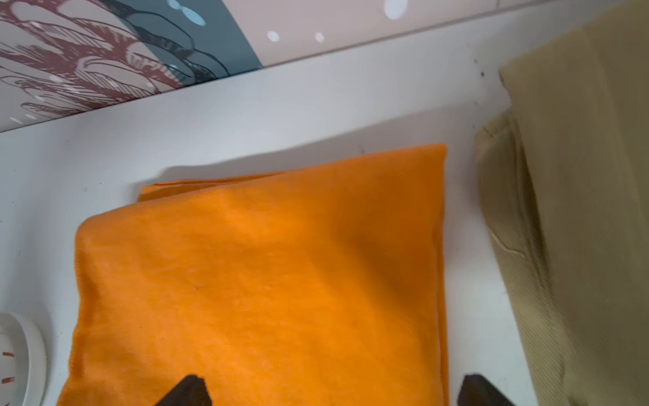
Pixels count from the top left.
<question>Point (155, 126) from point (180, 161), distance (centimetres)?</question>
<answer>5.1</answer>
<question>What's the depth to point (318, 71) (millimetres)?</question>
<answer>224</answer>
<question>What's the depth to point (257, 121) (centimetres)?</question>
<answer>23.4</answer>
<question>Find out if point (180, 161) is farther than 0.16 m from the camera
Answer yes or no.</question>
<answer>yes</answer>
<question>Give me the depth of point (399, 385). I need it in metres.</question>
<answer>0.132</answer>
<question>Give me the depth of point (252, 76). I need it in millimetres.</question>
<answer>248</answer>
